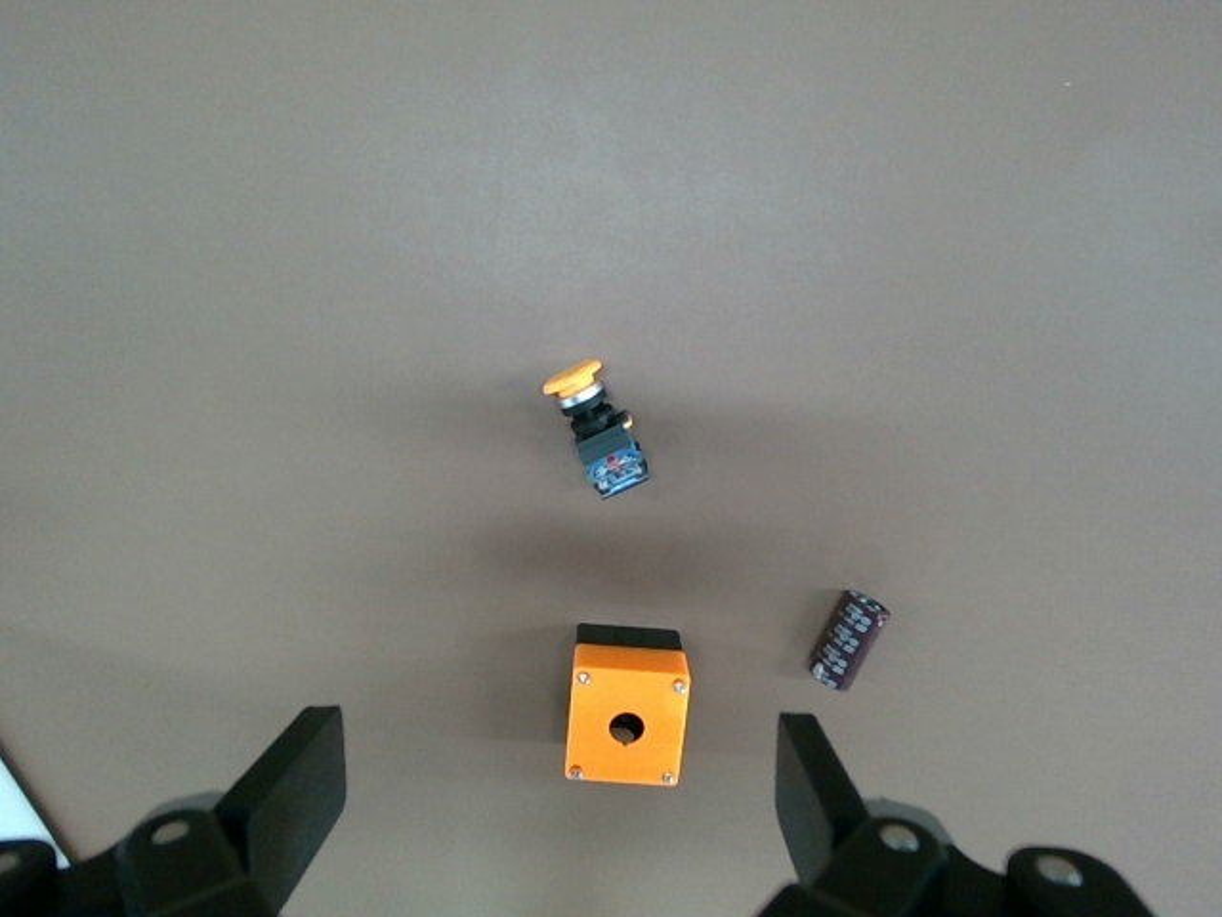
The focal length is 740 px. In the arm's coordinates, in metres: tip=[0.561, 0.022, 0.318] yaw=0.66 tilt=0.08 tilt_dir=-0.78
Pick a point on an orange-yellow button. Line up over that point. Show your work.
Orange-yellow button: at (596, 434)
Going straight down, the gripper lands at: (588, 466)
Error right in the image ≈ 0.005 m
Error up in the image ≈ 0.020 m
Image right, in the arm's axes = (cos(yaw), sin(yaw)) = (cos(0.66), sin(0.66)) = (0.790, 0.613)
Image up, in the arm's axes = (-sin(yaw), cos(yaw)) = (-0.613, 0.790)
Move = error right × image right + error up × image up = 0.005 × (0.790, 0.613) + 0.020 × (-0.613, 0.790) = (-0.008, 0.019) m
Target = tip + move = (0.561, 0.022) + (-0.008, 0.019) = (0.553, 0.041) m
Length of the move = √((-0.008)² + 0.019²) = 0.021 m
Lined up to begin with (within 0.02 m)? 0.021 ≥ 0.02, so no
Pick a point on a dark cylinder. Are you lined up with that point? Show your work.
Dark cylinder: at (846, 637)
Going straight down, the gripper lands at: (588, 466)
Error right in the image ≈ 0.167 m
Error up in the image ≈ -0.119 m
Image right, in the arm's axes = (cos(yaw), sin(yaw)) = (cos(0.66), sin(0.66)) = (0.790, 0.613)
Image up, in the arm's axes = (-sin(yaw), cos(yaw)) = (-0.613, 0.790)
Move = error right × image right + error up × image up = 0.167 × (0.790, 0.613) + (-0.119) × (-0.613, 0.790) = (0.205, 0.008) m
Target = tip + move = (0.561, 0.022) + (0.205, 0.008) = (0.766, 0.030) m
Length of the move = √(0.205² + 0.008²) = 0.205 m
Lined up (within 0.02 m)? 0.205 ≥ 0.02, so no
